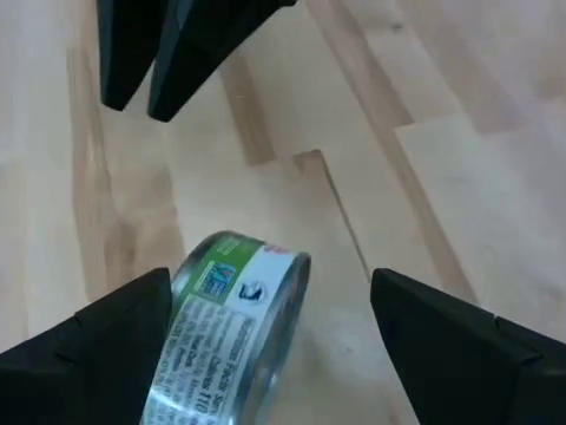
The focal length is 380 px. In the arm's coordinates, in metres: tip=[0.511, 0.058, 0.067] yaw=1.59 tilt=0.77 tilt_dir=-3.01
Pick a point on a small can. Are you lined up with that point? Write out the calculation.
Small can: at (230, 319)
Where the gripper would land if lowered vertically: (274, 285)
Error right in the picture ≈ -0.012 m
Error up in the picture ≈ -0.010 m
Picture right, in the arm's axes = (cos(yaw), sin(yaw)) = (cos(1.59), sin(1.59)) = (-0.019, 1.000)
Picture up, in the arm's axes = (-sin(yaw), cos(yaw)) = (-1.000, -0.019)
Move = error right * picture right + error up * picture up = -0.012 * (-0.019, 1.000) + (-0.010) * (-1.000, -0.019) = (0.010, -0.012) m
New position = tip + move = (0.511, 0.058) + (0.010, -0.012) = (0.521, 0.046) m
Length of the move = sqrt(0.010^2 + (-0.012)^2) = 0.016 m
Lined up (within 0.02 m)? 0.016 < 0.02, so yes
